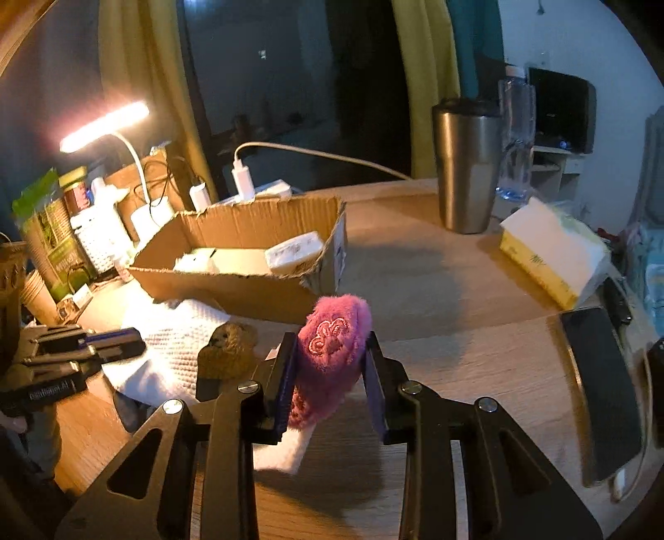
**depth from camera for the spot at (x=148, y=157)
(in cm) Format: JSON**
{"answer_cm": 37.2}

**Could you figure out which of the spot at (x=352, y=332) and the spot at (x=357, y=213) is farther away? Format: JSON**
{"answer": "spot at (x=357, y=213)"}

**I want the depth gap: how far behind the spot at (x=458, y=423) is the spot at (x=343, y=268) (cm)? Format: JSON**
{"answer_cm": 21.8}

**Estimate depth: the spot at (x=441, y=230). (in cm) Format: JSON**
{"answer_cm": 30.7}

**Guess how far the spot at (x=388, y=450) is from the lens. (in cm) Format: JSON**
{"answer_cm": 13.2}

